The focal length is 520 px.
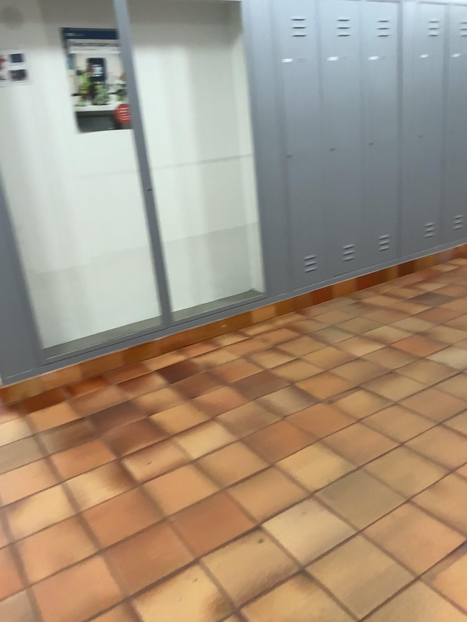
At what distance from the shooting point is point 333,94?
381cm

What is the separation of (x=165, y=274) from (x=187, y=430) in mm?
1456

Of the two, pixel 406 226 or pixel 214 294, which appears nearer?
pixel 214 294

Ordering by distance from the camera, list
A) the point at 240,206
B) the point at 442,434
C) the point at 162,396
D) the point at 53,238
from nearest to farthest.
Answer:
the point at 442,434 < the point at 162,396 < the point at 53,238 < the point at 240,206

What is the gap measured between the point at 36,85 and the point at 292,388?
2.32 meters

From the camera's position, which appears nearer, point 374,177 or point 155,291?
point 155,291

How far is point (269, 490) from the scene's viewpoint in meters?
2.03

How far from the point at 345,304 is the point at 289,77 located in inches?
66.3

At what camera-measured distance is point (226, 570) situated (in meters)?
1.68

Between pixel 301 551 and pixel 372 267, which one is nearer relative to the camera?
pixel 301 551

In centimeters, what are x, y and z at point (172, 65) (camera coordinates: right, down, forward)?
(-40, -161, 349)

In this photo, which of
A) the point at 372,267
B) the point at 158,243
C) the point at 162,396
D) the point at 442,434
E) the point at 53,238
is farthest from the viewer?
the point at 372,267

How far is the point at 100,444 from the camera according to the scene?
2473mm

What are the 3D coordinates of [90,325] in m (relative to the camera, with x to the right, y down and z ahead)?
(-0.99, 0.15, 3.57)

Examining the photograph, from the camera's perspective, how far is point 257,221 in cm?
369

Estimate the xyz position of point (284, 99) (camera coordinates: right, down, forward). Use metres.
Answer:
(0.36, -1.43, 3.60)

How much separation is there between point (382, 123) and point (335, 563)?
11.4 feet

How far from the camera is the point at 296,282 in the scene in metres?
4.05

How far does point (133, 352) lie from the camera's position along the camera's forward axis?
344 centimetres

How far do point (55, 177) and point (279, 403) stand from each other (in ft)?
6.45

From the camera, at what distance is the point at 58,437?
8.44ft

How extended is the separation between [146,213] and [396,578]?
8.89 ft

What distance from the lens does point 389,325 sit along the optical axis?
3.48 metres
